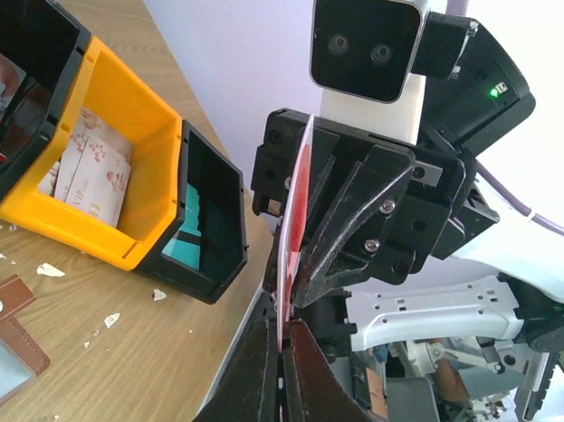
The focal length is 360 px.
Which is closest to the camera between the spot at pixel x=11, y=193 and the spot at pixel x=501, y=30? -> The spot at pixel x=11, y=193
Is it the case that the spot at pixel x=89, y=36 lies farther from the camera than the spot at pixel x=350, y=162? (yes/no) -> Yes
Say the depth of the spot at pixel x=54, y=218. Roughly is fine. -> Approximately 27 cm
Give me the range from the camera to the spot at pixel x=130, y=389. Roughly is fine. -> Approximately 31 cm
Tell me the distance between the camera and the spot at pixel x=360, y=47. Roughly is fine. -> Approximately 14 cm
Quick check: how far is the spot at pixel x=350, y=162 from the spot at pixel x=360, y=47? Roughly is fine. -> Approximately 5 cm
